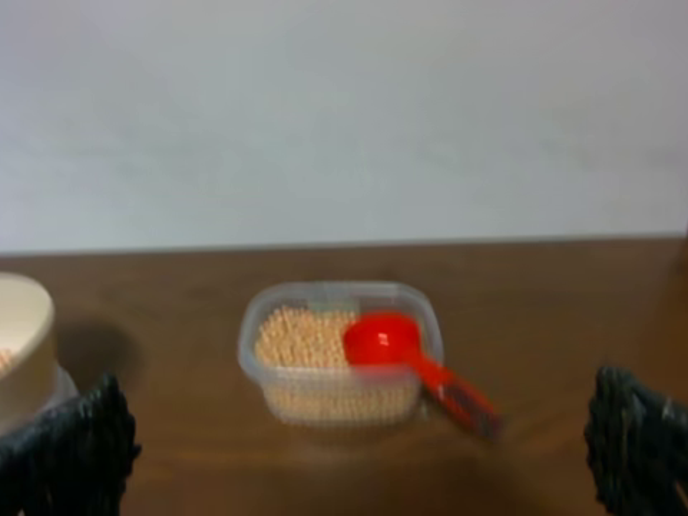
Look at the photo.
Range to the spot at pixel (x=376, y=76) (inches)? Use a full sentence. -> Seen from the camera, the spot at pixel (x=376, y=76) lies at a depth of 21.5 inches.
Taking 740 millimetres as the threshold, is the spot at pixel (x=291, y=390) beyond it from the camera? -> No
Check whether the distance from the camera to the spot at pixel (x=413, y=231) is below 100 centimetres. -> Yes
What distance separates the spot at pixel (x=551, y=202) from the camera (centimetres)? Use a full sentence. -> The depth of the spot at pixel (x=551, y=202) is 64.0 centimetres.
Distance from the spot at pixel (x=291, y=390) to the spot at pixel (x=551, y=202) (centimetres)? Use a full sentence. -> The real-world distance between the spot at pixel (x=551, y=202) and the spot at pixel (x=291, y=390) is approximately 47.3 centimetres.
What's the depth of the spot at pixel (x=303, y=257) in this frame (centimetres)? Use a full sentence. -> The distance from the camera to the spot at pixel (x=303, y=257) is 62.0 centimetres.
